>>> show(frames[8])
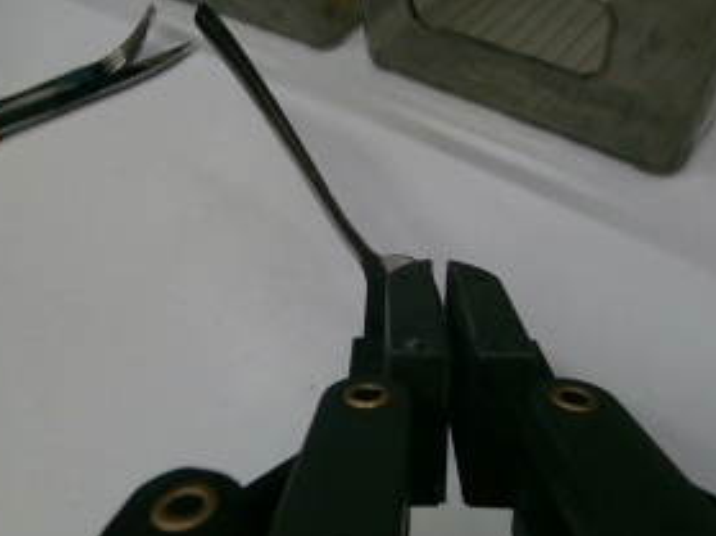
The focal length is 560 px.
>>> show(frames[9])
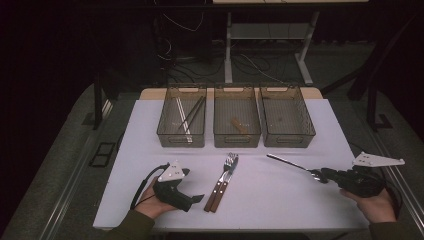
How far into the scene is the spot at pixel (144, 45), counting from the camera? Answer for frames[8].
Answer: 31.5cm.
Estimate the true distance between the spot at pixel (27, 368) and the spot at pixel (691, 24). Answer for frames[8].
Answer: The distance is about 24.1cm.
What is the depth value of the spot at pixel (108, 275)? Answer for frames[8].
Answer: Its depth is about 21.8cm.
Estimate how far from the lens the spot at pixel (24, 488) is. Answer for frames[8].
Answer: 17.2cm.
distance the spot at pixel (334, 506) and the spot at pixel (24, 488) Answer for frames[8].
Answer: Looks like 16.0cm.
